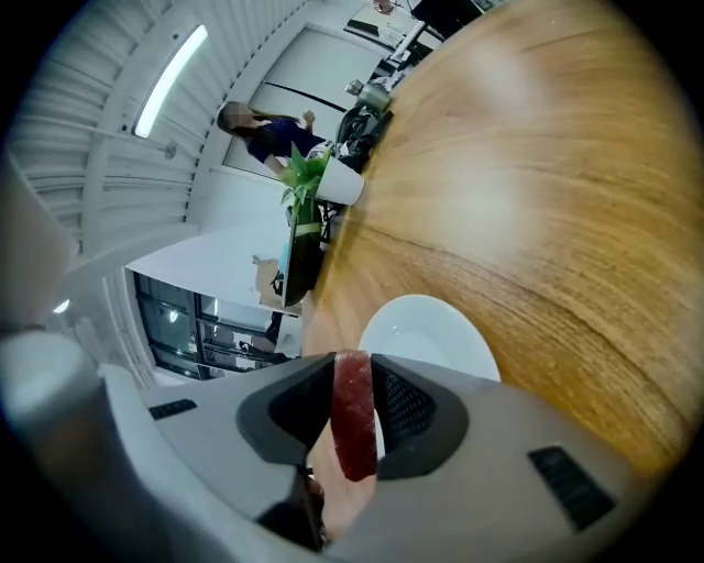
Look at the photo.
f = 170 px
Prompt: Is the point at 295,186 more distant from the camera than 80 centimeters? (Y/N)
Response: N

Prompt: From the camera, how far is the point at 259,190? (in cm)
Response: About 248.4 centimeters

Prompt: nearer the camera? the point at 394,167 or the point at 369,381
Response: The point at 369,381

Prompt: Range to the point at 461,142? (in cm)
Response: About 12.3 centimeters

